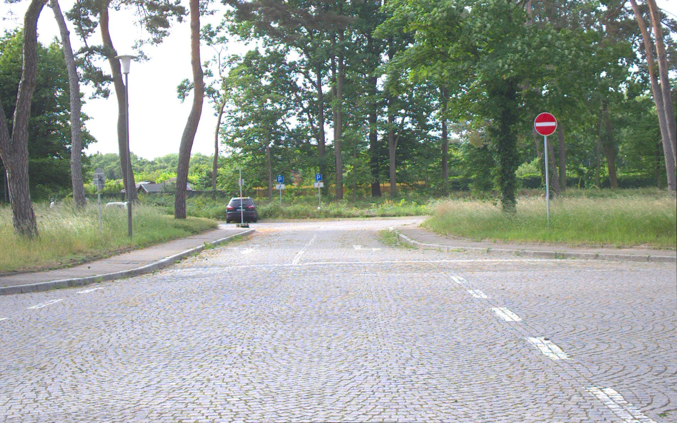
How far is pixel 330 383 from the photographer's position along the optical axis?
938 cm

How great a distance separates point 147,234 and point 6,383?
83.2ft

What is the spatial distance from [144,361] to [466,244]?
73.3ft

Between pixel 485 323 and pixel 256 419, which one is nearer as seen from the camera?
pixel 256 419

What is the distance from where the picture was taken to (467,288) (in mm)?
18143

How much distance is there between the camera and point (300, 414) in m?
8.19

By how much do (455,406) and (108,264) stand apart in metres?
19.2

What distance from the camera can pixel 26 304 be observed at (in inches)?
683

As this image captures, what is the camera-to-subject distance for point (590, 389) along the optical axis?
9.05m

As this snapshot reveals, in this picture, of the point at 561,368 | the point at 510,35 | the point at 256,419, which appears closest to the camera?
the point at 256,419

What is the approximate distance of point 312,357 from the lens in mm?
10953

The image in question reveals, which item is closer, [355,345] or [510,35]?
[355,345]

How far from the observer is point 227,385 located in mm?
9423

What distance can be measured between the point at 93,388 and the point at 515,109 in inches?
1075

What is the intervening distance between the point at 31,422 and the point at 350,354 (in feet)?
11.7

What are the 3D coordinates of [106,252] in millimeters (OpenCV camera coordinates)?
(-5507, 1086, 28976)

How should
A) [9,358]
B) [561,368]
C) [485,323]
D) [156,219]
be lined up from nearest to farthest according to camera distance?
1. [561,368]
2. [9,358]
3. [485,323]
4. [156,219]

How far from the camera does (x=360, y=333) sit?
1265 cm

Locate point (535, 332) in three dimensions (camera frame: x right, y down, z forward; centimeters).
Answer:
(206, 128, 1247)

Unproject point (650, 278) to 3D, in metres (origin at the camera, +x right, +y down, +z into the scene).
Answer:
(5.04, 1.14, 19.37)

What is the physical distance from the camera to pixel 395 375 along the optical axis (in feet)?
32.0

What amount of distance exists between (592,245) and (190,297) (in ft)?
45.7

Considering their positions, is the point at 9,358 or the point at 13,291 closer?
the point at 9,358
